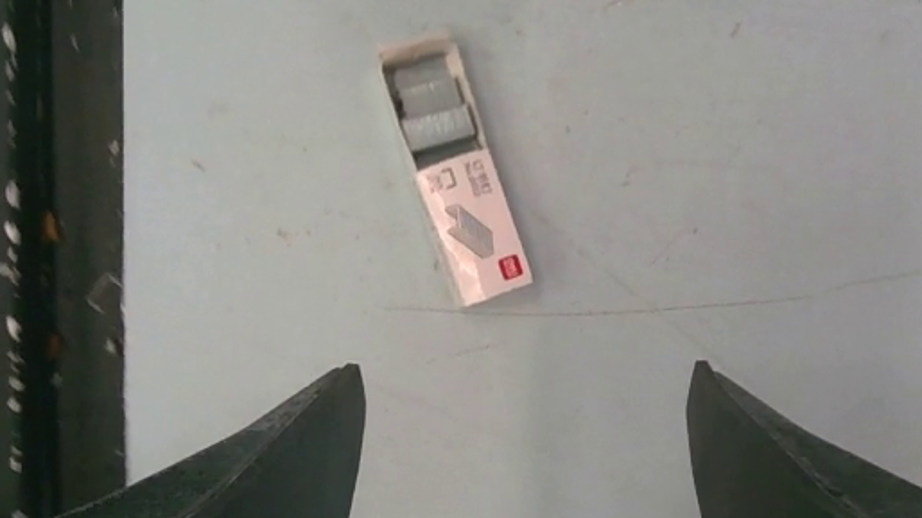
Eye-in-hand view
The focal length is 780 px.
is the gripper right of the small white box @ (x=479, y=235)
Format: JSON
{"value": true}

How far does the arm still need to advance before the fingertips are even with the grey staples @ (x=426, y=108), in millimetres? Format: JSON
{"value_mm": 162}

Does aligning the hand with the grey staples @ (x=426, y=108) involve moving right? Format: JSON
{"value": false}

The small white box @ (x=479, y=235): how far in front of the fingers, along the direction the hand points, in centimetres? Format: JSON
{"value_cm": 12}

